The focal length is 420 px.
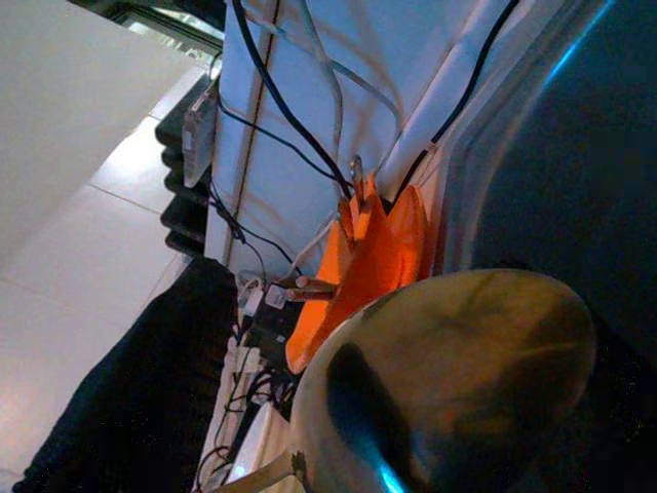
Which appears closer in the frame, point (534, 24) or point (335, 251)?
point (534, 24)

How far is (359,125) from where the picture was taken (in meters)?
0.444

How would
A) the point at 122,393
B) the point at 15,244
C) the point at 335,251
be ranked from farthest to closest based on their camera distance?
the point at 15,244
the point at 335,251
the point at 122,393

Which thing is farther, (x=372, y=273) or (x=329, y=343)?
(x=372, y=273)

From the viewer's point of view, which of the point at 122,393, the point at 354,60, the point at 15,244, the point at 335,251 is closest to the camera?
the point at 122,393

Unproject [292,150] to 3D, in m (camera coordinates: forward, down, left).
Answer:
(0.493, -0.114, 0.044)

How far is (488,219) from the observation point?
278 millimetres

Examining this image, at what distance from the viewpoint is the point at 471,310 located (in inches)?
2.81

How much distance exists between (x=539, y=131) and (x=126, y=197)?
935 mm

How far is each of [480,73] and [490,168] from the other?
119 millimetres

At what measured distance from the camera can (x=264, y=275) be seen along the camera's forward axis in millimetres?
788

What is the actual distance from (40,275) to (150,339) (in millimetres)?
951

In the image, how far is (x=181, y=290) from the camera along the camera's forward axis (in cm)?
8.3

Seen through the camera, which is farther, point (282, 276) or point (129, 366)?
point (282, 276)

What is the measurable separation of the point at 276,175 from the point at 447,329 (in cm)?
49.6

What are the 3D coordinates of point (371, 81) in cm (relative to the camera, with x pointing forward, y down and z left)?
(40.3, -16.1, -4.2)

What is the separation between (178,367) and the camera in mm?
71

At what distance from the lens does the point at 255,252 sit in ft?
2.445

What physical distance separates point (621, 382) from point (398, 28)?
365 mm

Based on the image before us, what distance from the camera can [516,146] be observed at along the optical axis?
28.0 cm

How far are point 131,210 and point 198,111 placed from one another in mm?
616

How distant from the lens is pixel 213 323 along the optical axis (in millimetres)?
83

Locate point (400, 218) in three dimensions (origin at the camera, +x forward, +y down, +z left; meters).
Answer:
(0.370, -0.025, -0.065)
